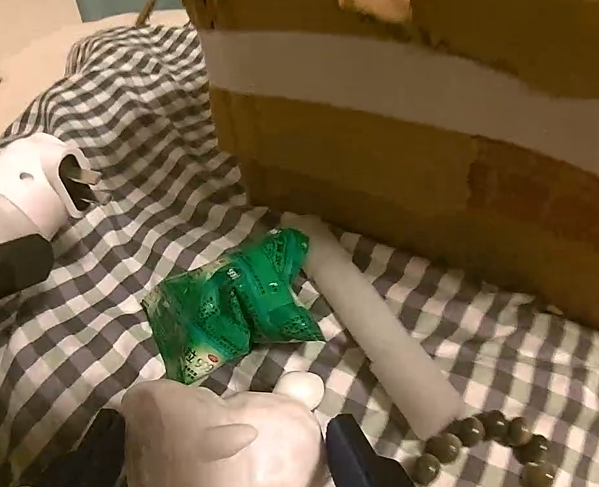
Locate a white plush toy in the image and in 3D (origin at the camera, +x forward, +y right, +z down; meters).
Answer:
[220, 450], at (0.086, -0.018, 0.050)

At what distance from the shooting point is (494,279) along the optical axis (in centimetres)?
17.6

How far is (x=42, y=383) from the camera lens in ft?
0.438

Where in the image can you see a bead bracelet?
[507,450]

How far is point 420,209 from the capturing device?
170 mm

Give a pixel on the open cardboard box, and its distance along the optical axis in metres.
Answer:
(455, 139), 0.137 metres

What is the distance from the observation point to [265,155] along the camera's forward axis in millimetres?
192

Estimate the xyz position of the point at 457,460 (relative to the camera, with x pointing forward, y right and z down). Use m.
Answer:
(0.129, 0.064, 0.078)

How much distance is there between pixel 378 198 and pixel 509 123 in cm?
7.3

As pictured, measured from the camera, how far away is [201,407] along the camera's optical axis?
95 mm

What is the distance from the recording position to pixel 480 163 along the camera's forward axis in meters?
0.139

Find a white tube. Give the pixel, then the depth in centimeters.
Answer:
[376,334], 15.8 centimeters

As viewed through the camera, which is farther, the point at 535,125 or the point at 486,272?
the point at 486,272

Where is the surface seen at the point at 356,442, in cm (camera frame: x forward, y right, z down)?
(9.0, 1.6, 4.8)

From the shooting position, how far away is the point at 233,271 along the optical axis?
155 mm

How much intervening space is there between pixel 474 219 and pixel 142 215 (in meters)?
0.179

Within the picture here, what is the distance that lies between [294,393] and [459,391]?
0.239 ft

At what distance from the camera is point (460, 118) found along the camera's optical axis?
0.129 metres

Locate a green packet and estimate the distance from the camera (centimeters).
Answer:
(234, 301), 15.0 centimeters

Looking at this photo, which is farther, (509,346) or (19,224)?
(509,346)

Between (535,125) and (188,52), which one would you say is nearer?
(535,125)

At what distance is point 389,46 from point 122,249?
6.47 inches
